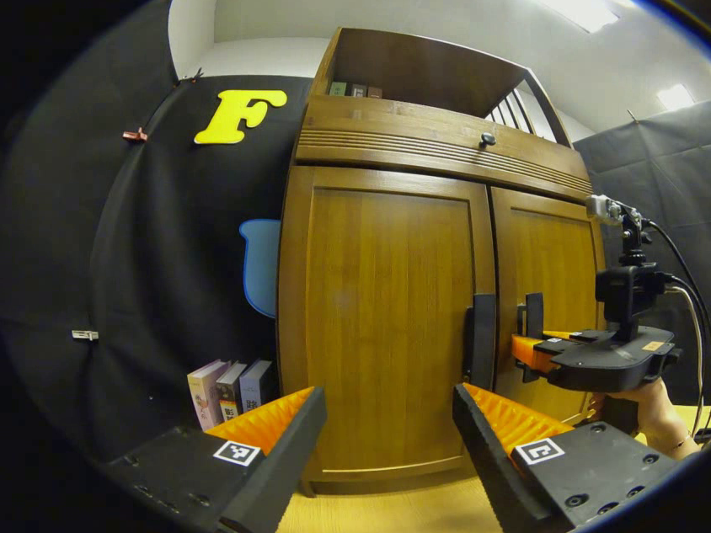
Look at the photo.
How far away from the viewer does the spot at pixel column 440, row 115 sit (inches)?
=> 14.8 in
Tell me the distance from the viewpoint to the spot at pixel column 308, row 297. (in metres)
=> 0.316 m
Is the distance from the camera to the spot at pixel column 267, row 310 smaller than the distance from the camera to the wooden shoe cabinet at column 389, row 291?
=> no
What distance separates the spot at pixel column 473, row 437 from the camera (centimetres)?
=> 9.1 cm
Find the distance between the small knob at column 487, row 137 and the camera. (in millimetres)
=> 354 mm
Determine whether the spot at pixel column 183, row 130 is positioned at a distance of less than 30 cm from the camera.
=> no
